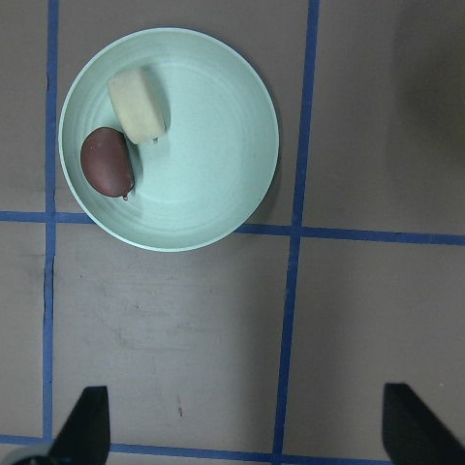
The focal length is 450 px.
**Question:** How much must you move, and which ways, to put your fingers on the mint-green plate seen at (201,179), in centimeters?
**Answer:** The move is 1.8 cm left, 8.1 cm up and 28.1 cm forward.

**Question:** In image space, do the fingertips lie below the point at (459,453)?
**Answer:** No.

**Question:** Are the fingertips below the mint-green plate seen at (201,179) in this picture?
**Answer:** Yes.

